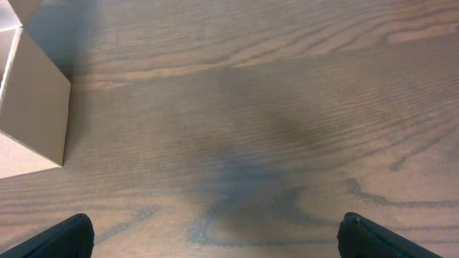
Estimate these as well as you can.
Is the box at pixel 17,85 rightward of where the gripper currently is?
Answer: no
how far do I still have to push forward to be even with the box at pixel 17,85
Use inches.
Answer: 7.2 in
